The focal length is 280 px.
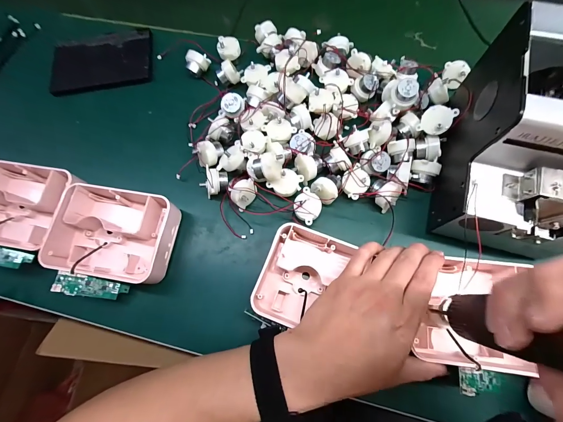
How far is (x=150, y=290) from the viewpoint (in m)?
0.329

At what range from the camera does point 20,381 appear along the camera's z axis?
759mm

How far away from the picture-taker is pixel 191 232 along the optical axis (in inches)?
13.74

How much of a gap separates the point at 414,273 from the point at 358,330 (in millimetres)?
75

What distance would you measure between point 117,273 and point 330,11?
21.24 inches

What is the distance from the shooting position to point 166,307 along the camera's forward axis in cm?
33.9

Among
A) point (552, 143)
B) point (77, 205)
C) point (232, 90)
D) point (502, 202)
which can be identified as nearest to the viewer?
point (552, 143)

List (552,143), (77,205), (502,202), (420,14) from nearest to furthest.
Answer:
(552,143) < (502,202) < (77,205) < (420,14)

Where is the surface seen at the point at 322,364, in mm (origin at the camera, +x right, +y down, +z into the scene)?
(32, 119, 218)

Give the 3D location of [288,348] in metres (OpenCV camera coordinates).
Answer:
(0.006, 0.113, 0.229)

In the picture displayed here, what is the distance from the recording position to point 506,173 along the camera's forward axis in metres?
0.261

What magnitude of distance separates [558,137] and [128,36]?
537 mm

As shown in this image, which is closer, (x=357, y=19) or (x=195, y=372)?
(x=195, y=372)

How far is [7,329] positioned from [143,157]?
2.035 ft

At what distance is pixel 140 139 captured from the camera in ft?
1.400

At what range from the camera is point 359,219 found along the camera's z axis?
0.343 meters

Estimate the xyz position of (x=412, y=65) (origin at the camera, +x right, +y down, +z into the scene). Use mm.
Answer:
(171, -190, 365)

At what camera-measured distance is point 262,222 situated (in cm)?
34.6

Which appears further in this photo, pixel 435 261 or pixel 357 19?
pixel 357 19

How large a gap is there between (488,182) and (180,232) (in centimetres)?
33.4

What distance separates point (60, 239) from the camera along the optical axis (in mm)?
322

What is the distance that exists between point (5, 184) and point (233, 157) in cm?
28.8
